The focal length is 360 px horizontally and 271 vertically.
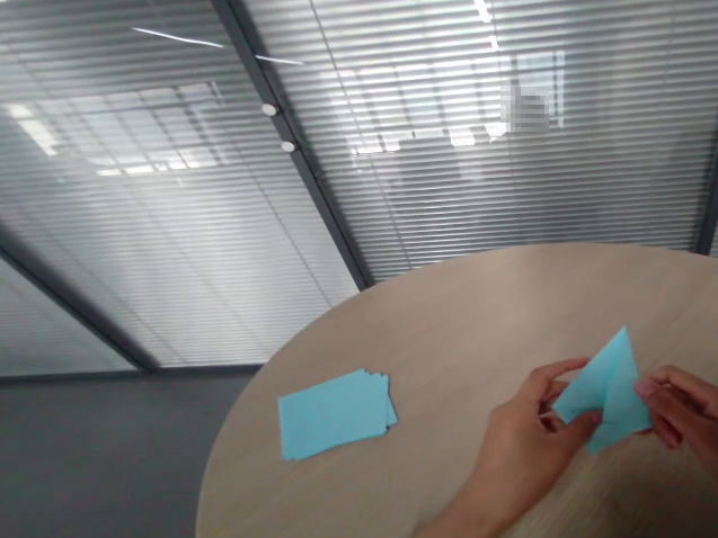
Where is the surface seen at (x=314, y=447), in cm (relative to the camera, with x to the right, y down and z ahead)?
(-4.1, 24.1, 40.7)

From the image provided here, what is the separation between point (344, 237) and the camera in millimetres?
1177

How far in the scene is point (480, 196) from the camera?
75.73 inches

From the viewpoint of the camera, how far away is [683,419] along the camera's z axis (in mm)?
177

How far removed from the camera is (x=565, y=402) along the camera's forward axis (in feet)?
0.795

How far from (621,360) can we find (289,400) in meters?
0.397

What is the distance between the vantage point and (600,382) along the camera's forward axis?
22.7 cm

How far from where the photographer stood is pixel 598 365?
0.232 m

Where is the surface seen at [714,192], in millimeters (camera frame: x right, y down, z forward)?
(913, -289, 705)

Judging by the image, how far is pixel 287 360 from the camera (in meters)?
0.598

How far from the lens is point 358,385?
1.577 ft

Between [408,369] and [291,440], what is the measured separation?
0.152 m

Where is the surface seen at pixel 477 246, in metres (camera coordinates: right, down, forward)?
(0.582, -0.161, 1.822)

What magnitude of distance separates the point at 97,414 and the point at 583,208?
6.965ft

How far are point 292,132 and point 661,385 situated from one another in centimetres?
106.4

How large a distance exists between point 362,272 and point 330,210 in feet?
0.944

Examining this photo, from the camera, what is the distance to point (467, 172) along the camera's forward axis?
2116mm
